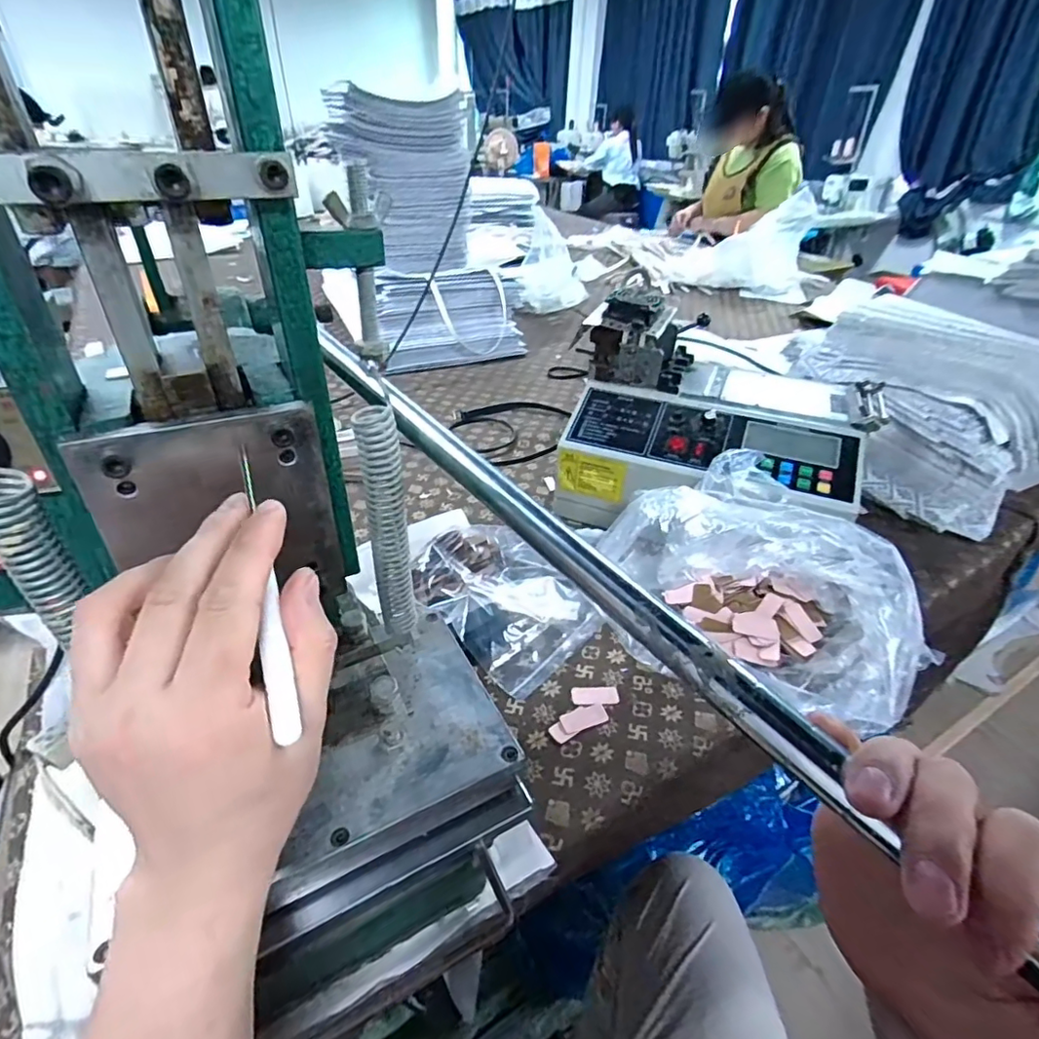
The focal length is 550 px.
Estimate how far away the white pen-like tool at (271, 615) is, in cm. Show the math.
Edge pixels: (242, 448), (289, 746)
Real size parallel to the image plane ≈ 12.8 cm
Apparent size = √((289 - 242)² + (746 - 448)²) = 302 px
Depth = focal length · real size / apparent size = 550 · 12.8 / 302 = 23.3 cm
